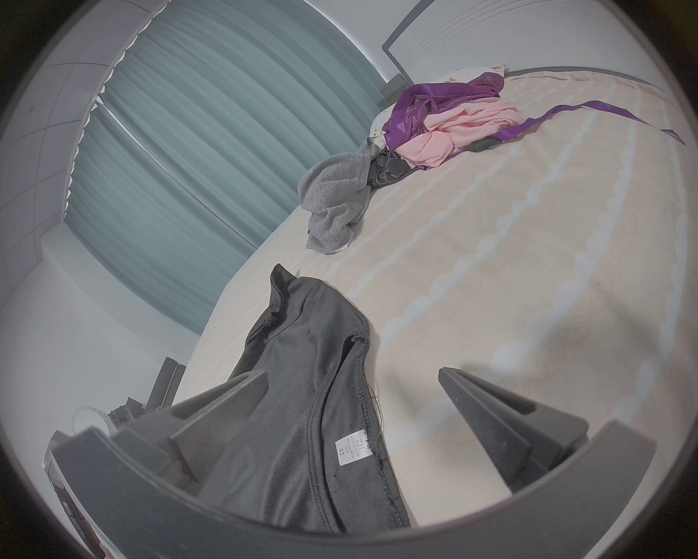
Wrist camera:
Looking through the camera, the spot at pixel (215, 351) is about 49 centimetres away.
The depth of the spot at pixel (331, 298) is 23 centimetres.
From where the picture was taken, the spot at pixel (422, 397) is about 11 centimetres away.
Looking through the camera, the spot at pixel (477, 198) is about 18 centimetres away.
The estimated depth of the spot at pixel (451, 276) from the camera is 15 centimetres.
